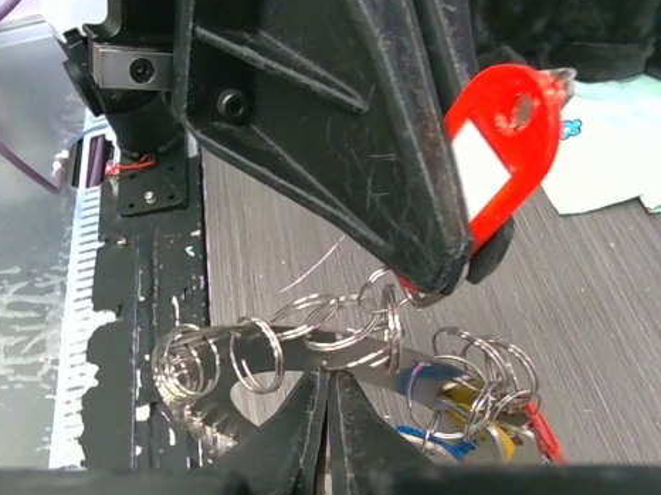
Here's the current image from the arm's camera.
real length of the red-tagged key at <502, 125> - 1.2 inches
the red-tagged key at <502, 125> distance from viewpoint - 3.6 inches
